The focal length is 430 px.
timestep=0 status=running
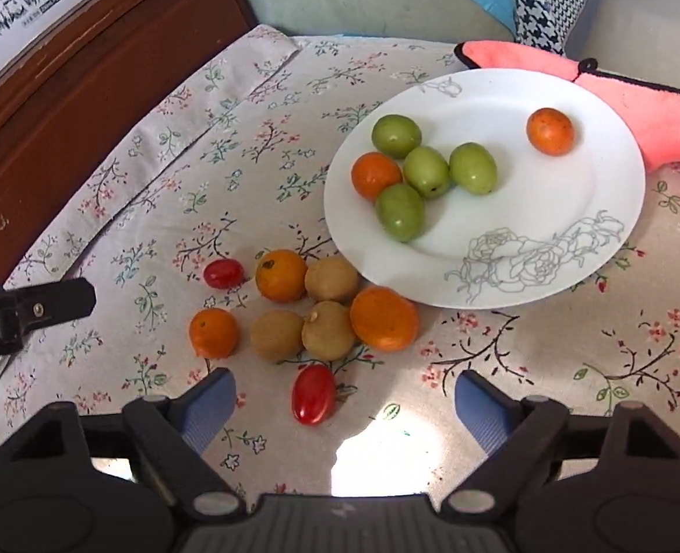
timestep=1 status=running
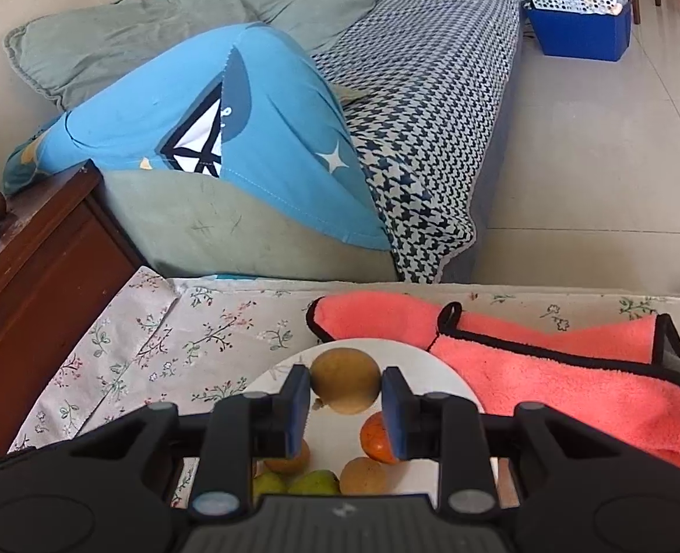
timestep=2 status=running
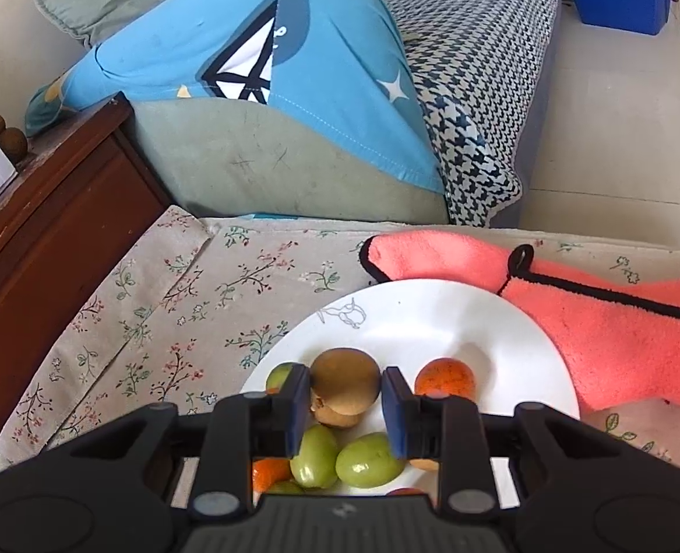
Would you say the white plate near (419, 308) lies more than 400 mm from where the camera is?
no
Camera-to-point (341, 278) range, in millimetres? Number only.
339
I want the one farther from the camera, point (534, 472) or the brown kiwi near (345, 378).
brown kiwi near (345, 378)
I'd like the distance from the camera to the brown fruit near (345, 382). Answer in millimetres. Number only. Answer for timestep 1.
134
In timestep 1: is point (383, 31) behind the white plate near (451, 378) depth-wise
yes
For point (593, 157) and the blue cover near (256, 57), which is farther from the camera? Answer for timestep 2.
point (593, 157)
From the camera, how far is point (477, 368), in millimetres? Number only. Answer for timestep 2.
224
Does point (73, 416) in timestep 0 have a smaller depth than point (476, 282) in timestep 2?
yes
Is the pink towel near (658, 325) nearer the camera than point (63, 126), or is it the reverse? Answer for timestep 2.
pink towel near (658, 325)
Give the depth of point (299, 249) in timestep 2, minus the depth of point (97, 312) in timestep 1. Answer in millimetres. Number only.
-75
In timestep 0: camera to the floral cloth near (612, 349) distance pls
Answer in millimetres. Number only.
182
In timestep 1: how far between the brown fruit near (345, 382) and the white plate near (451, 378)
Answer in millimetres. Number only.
131
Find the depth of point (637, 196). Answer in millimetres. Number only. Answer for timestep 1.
740
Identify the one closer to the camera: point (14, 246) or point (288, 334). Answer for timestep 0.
point (288, 334)
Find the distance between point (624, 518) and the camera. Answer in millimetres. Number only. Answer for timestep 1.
46
